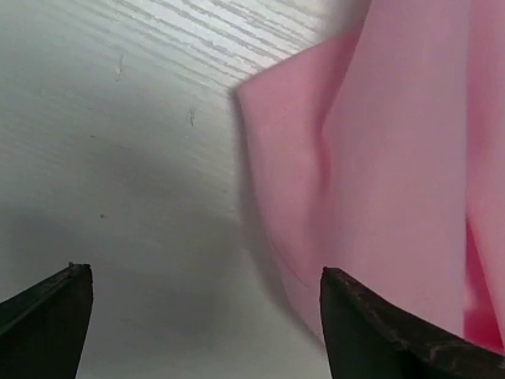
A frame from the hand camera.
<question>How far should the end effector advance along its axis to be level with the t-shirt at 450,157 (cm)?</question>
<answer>3.8 cm</answer>
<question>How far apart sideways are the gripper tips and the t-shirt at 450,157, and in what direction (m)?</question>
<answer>Right by 0.082 m</answer>
